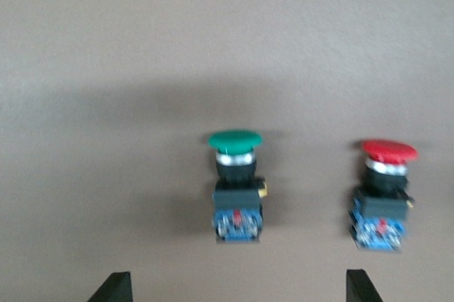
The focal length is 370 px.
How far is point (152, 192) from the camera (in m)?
0.283
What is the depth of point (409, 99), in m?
0.270
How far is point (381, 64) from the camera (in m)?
0.265
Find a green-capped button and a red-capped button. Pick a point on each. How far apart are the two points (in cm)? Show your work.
Green-capped button: pixel (236, 142), depth ≈ 24.6 cm
Red-capped button: pixel (387, 151), depth ≈ 25.0 cm
Difference in the image plane ≈ 10.3 cm
Depth difference = 25.0 − 24.6 = 0.4 cm
Total distance = √(difference in the image plane² + depth difference²) = √(10.3² + 0.4²) = 10.3 cm
